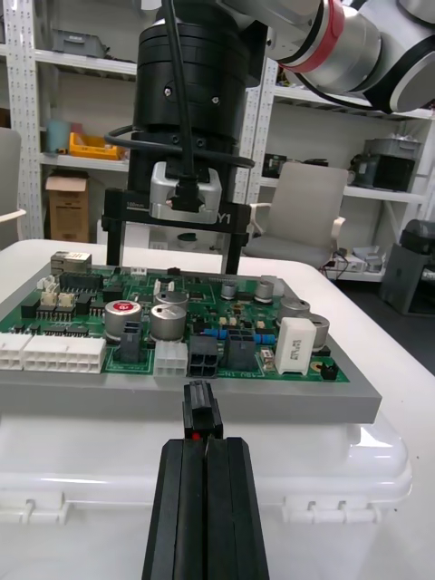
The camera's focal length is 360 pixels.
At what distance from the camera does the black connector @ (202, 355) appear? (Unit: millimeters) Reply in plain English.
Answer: Relative to the camera, the black connector @ (202, 355) sits at a depth of 156 millimeters.
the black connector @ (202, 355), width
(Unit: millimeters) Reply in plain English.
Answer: The span of the black connector @ (202, 355) from edge to edge is 13 millimeters.
